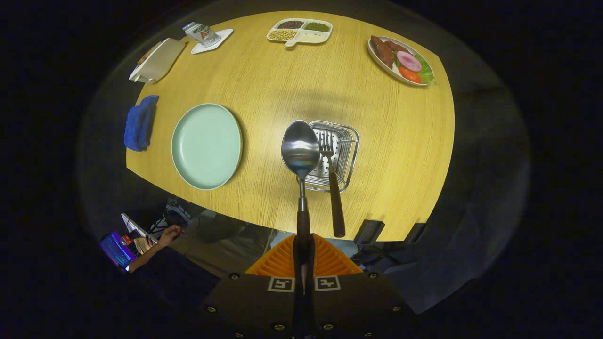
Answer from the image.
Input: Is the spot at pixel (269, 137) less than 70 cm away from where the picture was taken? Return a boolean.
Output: True
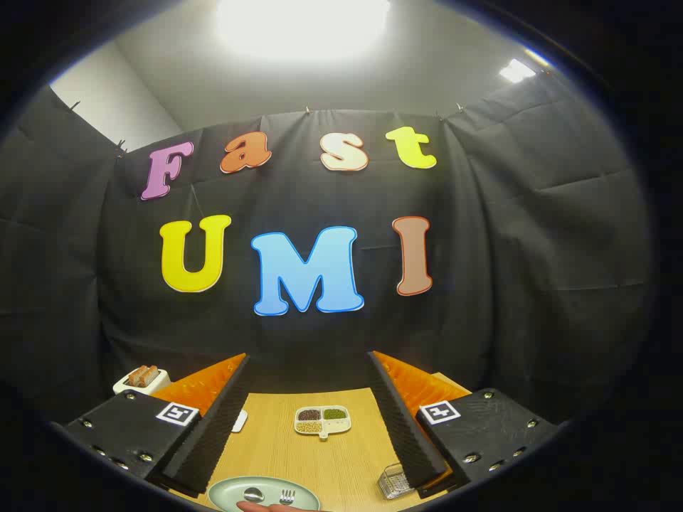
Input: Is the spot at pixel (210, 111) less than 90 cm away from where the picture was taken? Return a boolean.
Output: False
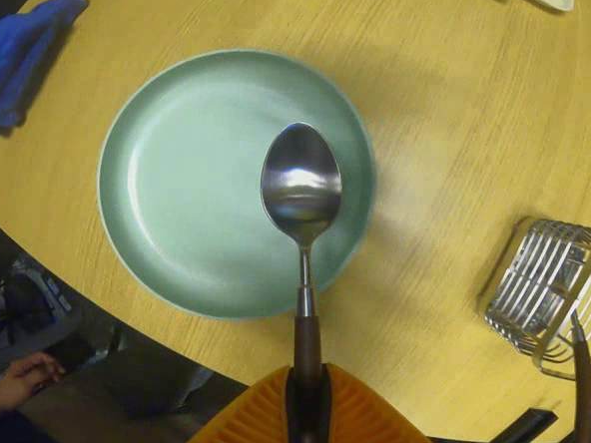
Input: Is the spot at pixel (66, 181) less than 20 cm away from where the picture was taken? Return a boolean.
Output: False
